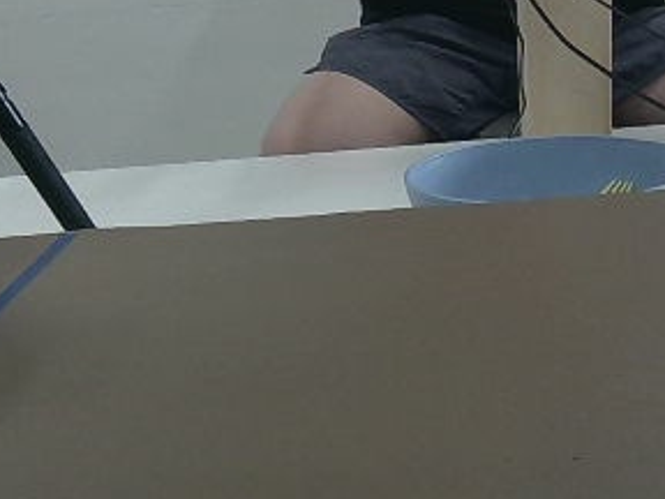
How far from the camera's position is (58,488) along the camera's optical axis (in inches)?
13.46

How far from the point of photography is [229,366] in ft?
1.40

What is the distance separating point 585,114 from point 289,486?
0.92 m

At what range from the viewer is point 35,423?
390 mm

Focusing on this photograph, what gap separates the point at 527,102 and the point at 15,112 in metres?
0.59

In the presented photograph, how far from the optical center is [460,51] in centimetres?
143.1

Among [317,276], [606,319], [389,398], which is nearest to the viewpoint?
[389,398]

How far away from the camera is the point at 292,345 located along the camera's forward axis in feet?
1.45

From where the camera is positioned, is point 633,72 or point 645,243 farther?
point 633,72

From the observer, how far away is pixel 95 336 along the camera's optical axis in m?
0.47

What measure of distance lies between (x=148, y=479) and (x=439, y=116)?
1121 millimetres

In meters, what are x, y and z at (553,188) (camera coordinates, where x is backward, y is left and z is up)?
(-0.797, -0.163, 0.045)

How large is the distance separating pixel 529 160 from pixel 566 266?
0.992 feet

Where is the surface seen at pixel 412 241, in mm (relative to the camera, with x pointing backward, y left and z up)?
(-566, -42, 4)

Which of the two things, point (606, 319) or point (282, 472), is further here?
point (606, 319)

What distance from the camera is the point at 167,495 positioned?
331mm

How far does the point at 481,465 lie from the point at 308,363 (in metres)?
0.11

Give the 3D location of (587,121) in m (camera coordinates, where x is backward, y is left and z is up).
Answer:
(-1.180, -0.277, 0.138)

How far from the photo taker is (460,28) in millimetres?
1464

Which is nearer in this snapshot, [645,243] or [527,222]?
[645,243]

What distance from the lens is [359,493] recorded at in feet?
1.06

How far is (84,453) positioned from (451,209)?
1.018 ft

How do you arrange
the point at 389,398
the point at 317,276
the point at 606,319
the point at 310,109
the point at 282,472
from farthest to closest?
the point at 310,109 > the point at 317,276 > the point at 606,319 > the point at 389,398 > the point at 282,472
